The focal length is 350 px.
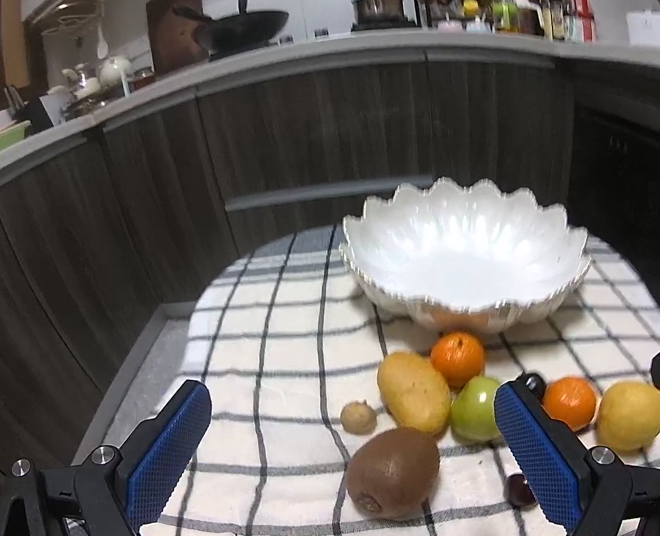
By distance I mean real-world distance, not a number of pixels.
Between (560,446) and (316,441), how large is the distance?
0.214 metres

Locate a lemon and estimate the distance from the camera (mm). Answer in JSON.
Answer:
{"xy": [630, 416], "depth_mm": 153}

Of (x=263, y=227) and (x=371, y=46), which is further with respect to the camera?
(x=263, y=227)

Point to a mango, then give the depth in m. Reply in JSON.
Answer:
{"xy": [413, 390], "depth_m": 0.239}

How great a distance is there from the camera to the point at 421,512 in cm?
17.9

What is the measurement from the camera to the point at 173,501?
0.667 ft

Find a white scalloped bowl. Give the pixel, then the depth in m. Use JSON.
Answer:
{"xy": [462, 256], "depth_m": 0.426}

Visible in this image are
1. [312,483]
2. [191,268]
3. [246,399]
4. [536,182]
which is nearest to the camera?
[312,483]

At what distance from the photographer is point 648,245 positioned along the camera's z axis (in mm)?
478

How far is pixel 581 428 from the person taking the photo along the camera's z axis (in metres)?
0.198

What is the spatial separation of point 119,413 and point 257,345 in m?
0.865

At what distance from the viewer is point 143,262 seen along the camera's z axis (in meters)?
1.092

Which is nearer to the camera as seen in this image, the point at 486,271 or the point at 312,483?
the point at 312,483

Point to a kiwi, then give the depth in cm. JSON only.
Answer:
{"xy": [392, 473], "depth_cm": 16.7}

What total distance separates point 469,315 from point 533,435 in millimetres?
198

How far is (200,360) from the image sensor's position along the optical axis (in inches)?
13.54

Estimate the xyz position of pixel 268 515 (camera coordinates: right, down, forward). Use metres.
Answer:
(-0.046, 0.172, 0.193)

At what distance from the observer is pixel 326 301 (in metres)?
0.401

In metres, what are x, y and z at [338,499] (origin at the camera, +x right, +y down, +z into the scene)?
(0.004, 0.159, 0.198)

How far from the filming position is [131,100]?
2.539 feet

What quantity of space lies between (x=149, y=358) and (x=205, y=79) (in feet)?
3.003

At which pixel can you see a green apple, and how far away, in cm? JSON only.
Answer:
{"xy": [475, 408], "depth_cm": 20.3}
